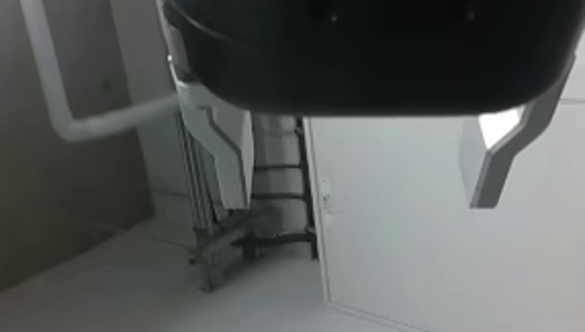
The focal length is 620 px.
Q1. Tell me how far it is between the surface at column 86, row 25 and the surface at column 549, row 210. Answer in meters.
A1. 1.843

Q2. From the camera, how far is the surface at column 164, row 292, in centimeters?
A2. 212.0

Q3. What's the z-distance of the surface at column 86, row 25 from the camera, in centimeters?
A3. 242.5

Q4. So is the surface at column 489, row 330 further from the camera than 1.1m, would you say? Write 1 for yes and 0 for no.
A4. 1

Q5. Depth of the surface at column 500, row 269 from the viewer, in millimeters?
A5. 1477

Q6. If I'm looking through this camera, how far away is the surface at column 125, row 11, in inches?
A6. 96.4

